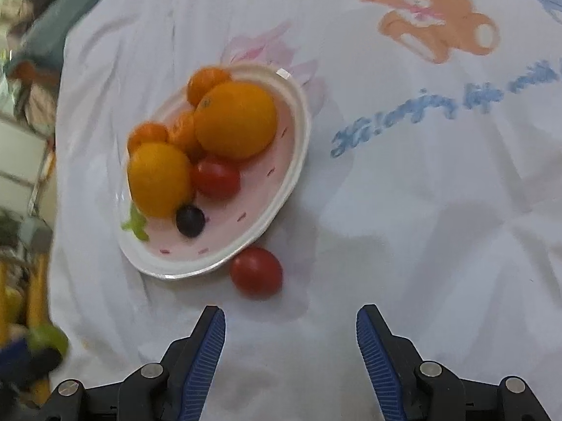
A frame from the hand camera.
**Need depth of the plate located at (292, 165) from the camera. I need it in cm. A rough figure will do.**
19 cm

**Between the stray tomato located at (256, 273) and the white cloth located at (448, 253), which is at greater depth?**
the stray tomato

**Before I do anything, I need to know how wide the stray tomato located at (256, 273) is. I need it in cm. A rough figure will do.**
3 cm

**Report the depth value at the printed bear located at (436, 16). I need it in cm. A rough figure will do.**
18 cm

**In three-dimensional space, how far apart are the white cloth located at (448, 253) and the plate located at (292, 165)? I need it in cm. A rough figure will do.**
11 cm

